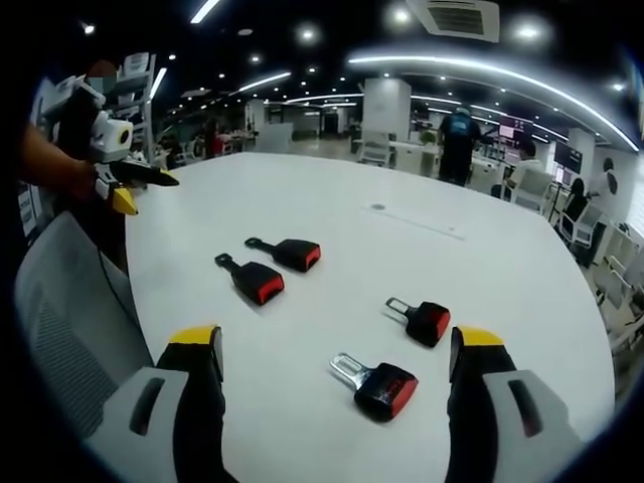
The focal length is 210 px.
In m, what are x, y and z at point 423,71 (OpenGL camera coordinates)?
(2.202, 3.873, -3.458)

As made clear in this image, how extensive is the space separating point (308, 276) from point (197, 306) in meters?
0.185

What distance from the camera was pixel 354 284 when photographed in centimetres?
32.5

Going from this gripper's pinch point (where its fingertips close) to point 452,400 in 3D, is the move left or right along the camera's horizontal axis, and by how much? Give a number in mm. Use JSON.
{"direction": "right", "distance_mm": 52}

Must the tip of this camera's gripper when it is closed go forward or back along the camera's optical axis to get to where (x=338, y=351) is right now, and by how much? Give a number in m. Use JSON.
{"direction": "forward", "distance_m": 0.094}

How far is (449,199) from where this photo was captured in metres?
0.768

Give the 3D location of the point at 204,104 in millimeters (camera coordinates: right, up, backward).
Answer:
(-3763, 4067, -4696)

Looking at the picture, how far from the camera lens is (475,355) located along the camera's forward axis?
0.224ft

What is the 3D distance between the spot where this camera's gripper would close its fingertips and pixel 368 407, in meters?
0.096

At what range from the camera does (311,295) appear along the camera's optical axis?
30.1 cm

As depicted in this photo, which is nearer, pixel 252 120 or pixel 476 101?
pixel 476 101

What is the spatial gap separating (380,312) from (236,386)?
20.6 centimetres

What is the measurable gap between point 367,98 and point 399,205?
5073 mm

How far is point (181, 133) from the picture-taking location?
14.574 ft

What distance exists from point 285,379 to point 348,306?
0.136 meters

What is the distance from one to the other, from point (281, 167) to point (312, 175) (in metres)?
0.298

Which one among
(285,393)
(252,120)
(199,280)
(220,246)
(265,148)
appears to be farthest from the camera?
(252,120)

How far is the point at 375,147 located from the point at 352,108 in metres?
3.185

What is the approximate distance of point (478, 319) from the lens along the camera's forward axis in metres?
0.245

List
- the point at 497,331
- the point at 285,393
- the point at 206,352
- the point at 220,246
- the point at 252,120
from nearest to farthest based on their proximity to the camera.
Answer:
1. the point at 206,352
2. the point at 285,393
3. the point at 497,331
4. the point at 220,246
5. the point at 252,120

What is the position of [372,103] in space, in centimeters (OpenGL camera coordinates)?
(108.2, 330.7, -438.9)

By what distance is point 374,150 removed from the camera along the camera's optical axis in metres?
2.953

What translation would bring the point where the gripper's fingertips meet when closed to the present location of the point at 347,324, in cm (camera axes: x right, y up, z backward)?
(2.0, -4.9, -13.1)

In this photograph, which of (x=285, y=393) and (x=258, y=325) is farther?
(x=258, y=325)

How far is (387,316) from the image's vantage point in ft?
0.876

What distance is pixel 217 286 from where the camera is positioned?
0.997 ft

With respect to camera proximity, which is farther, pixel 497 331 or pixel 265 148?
pixel 265 148
